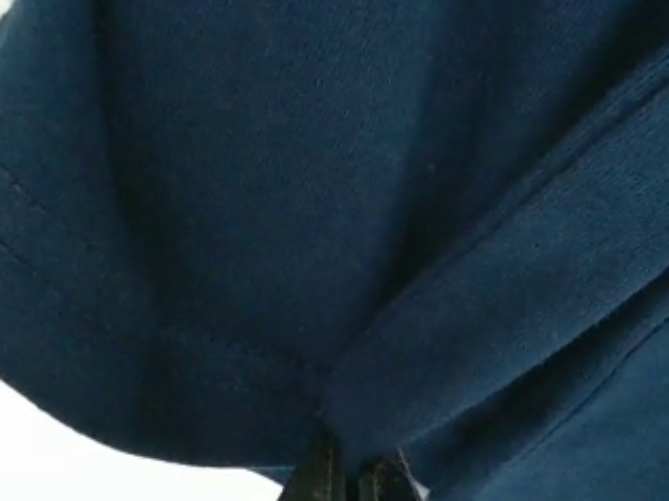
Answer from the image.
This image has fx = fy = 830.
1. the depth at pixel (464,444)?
Roughly 15.2 cm.
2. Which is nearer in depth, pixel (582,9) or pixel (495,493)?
Pixel (582,9).
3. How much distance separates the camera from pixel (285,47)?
Roughly 11.2 cm.
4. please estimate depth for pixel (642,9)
Roughly 10.8 cm.
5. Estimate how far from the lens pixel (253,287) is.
Roughly 13.0 cm.
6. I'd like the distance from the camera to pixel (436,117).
Roughly 11.8 cm.
